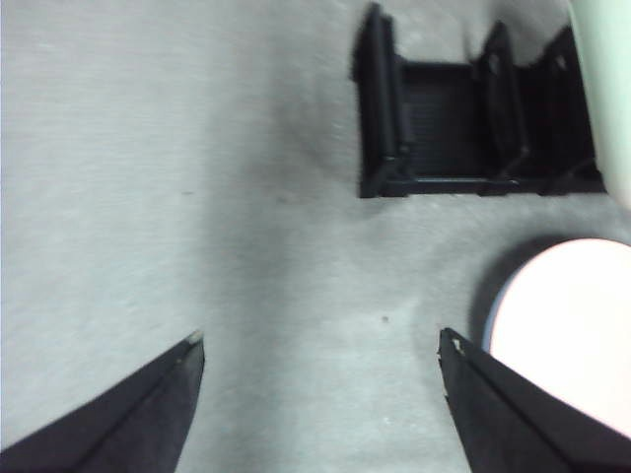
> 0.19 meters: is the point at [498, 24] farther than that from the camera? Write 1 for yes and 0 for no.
1
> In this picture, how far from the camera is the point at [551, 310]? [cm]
36.7
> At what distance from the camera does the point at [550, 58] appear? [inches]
14.4
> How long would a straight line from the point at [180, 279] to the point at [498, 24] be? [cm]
30.6
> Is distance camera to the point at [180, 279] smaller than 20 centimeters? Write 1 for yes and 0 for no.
0
